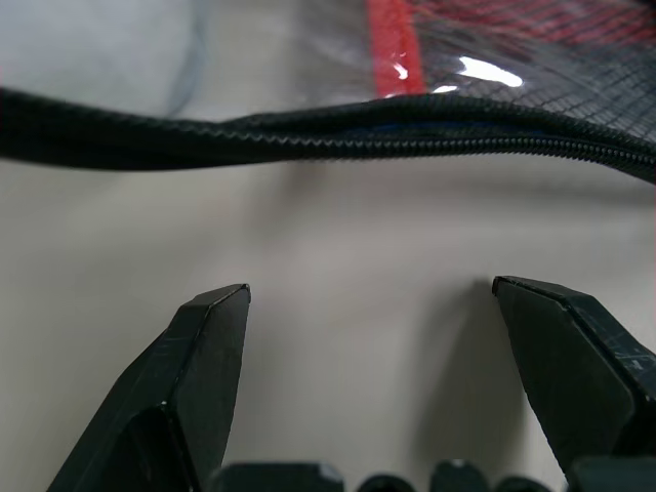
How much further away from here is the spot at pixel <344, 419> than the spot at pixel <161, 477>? about 0.034 meters
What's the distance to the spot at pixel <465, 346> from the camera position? about 0.102 meters
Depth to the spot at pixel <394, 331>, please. about 0.102 meters
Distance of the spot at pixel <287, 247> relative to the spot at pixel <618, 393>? about 0.075 meters
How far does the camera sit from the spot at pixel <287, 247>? about 0.107 meters
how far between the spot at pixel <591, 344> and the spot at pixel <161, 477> about 0.072 meters
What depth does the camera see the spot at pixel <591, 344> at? about 0.066 meters
